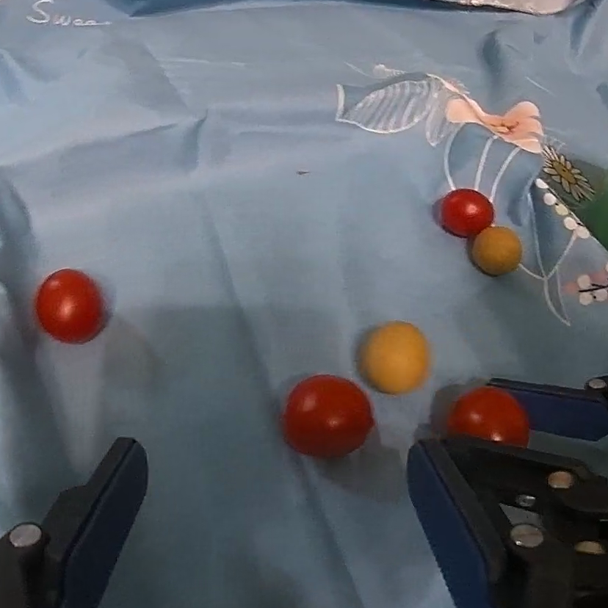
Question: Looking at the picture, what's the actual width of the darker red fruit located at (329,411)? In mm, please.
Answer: 29

